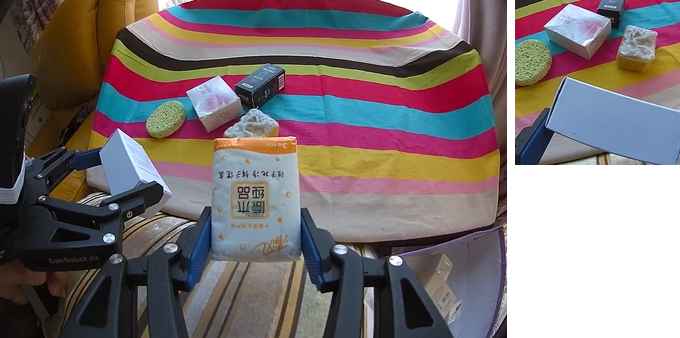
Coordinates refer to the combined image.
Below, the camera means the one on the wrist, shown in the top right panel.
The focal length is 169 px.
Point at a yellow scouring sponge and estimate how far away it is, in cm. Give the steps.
Location: (637, 52)
Edges: (619, 44), (655, 54)
Apparent size = √((655 − 619)² + (54 − 44)²) = 37 px
Real size ≈ 5.1 cm
Distance from the camera = focal length × real size ÷ apparent size = 169 × 5.1 ÷ 37 = 23.3 cm
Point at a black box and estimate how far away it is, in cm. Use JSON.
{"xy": [613, 1], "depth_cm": 27.1}
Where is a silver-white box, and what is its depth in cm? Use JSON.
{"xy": [578, 30], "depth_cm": 23.8}
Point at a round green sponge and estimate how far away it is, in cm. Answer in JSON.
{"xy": [529, 62], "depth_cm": 22.9}
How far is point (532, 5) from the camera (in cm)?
33.4
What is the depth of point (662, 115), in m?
0.092
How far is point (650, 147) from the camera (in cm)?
8.4
